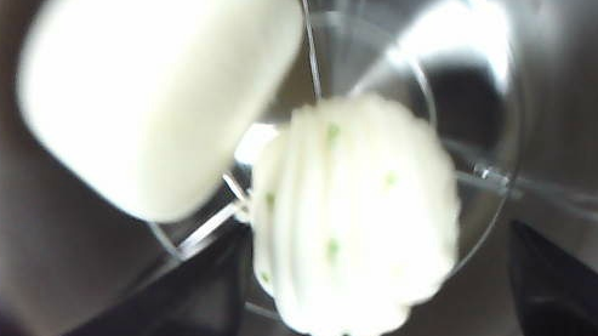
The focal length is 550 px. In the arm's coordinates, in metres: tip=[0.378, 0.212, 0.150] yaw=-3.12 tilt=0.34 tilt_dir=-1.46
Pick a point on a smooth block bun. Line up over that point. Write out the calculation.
Smooth block bun: pixel (153, 70)
Where the gripper would land: (384, 241)
Error right in the image ≈ -0.044 m
Error up in the image ≈ 0.037 m
Image right, in the arm's axes = (cos(yaw), sin(yaw)) = (cos(-3.12), sin(-3.12)) = (-1.000, -0.022)
Image up, in the arm's axes = (-sin(yaw), cos(yaw)) = (0.022, -1.000)
Move = error right * image right + error up * image up = -0.044 * (-1.000, -0.022) + 0.037 * (0.022, -1.000) = (0.045, -0.036) m
New position = tip + move = (0.378, 0.212) + (0.045, -0.036) = (0.423, 0.176) m
Length of the move = sqrt(0.045^2 + (-0.036)^2) = 0.058 m
Lined up already (within 0.02 m)? 0.058 >= 0.02, so no
